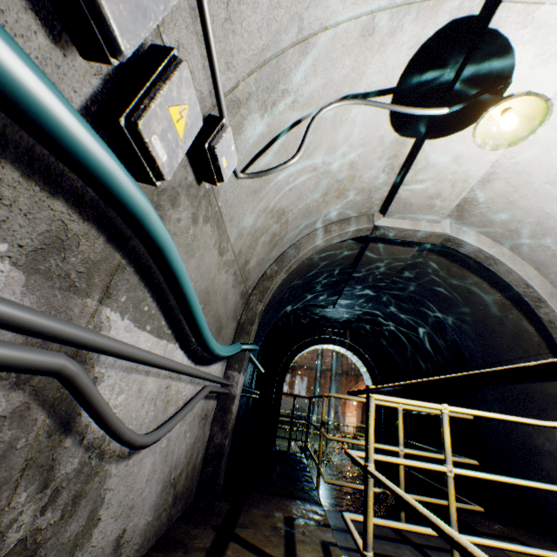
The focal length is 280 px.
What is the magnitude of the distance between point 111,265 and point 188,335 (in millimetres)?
1033

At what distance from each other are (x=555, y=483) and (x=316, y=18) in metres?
6.01

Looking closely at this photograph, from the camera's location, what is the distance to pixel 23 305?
2.30ft

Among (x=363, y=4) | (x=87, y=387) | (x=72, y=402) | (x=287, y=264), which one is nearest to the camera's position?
(x=87, y=387)

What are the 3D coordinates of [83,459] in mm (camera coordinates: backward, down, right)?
(-1126, 734, -786)

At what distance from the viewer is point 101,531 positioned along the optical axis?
51.8 inches

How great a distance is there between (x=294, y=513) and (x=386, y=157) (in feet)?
13.2

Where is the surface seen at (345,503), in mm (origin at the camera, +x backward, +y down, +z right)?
(-6773, 5472, 1640)

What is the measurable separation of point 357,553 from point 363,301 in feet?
18.3

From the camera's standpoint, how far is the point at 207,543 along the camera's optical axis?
208 cm

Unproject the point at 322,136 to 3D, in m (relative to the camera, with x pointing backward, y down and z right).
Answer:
(-2.60, -1.33, 0.41)

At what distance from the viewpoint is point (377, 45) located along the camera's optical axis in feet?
6.86

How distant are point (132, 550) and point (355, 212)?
4.12 meters

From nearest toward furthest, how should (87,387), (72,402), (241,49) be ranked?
(87,387), (72,402), (241,49)

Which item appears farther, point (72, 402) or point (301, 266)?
point (301, 266)

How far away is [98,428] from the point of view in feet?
3.90

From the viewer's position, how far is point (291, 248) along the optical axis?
158 inches

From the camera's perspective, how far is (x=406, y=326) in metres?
7.49

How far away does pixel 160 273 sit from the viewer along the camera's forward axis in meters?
1.48

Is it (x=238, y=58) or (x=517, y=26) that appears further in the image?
(x=517, y=26)

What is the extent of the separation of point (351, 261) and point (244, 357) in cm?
325

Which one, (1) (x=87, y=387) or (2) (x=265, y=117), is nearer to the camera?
(1) (x=87, y=387)

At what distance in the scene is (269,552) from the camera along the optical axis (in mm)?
2100
